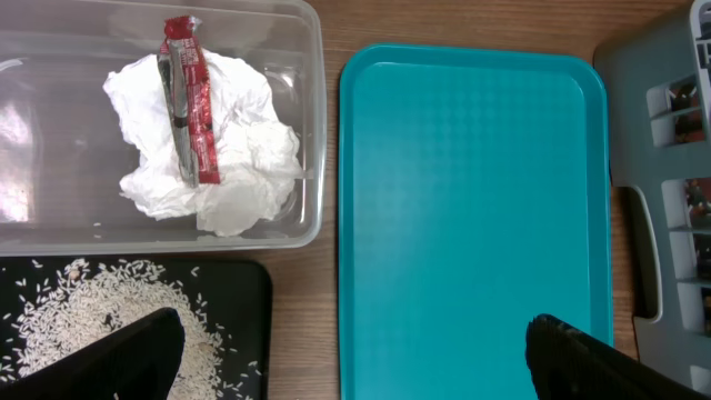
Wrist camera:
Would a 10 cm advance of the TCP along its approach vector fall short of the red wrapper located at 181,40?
yes
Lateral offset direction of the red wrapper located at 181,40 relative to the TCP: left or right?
left
